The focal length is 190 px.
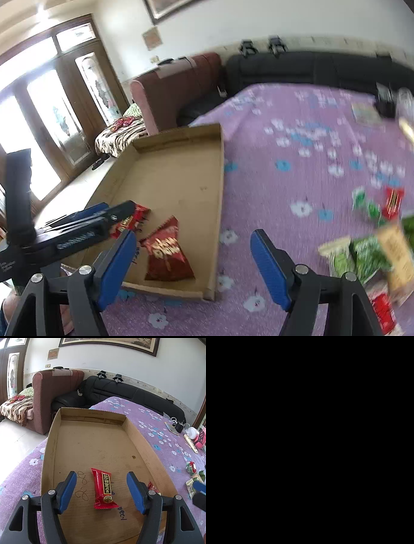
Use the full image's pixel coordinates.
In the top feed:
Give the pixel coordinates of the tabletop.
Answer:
(300, 147)

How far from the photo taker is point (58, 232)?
0.11 m

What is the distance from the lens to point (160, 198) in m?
0.27

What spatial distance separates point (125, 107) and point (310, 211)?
11.496 feet

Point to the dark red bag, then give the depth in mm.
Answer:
(168,255), 161 mm

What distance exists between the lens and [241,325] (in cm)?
11.4

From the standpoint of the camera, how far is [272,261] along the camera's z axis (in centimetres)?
7.8

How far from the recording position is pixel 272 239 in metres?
0.18

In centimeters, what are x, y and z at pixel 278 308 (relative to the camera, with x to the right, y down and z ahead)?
(6.6, 12.1, 11.8)

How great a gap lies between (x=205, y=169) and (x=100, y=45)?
353.6 centimetres

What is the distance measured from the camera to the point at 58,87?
6.482ft

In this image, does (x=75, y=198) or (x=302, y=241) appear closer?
(x=302, y=241)

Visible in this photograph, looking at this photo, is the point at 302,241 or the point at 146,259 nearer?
the point at 302,241

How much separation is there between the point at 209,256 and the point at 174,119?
137.7 cm

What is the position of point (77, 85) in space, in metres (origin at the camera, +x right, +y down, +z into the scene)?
(-2.049, -1.394, 2.234)

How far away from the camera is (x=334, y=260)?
0.12 meters

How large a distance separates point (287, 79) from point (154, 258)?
1.49m

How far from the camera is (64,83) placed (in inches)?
80.70

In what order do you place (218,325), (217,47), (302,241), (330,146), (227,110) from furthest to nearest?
(217,47) → (227,110) → (330,146) → (302,241) → (218,325)
